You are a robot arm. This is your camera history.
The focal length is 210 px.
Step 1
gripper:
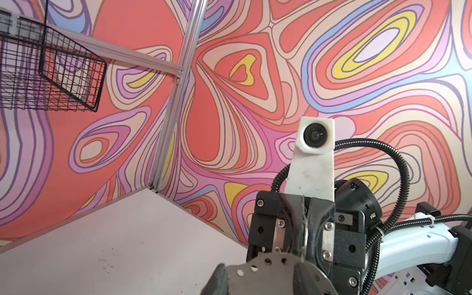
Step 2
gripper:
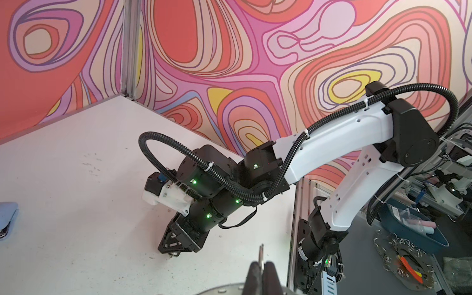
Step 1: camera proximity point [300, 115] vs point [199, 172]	Point [300, 115].
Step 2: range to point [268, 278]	8 cm.
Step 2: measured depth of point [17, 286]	36 cm.
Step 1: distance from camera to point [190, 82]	82 cm.
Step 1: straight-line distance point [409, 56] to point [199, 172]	77 cm.
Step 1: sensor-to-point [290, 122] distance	69 cm.
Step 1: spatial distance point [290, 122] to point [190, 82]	40 cm.
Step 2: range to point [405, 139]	31 cm.
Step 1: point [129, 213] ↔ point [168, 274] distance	26 cm.
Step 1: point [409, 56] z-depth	53 cm.
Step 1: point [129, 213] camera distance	74 cm.
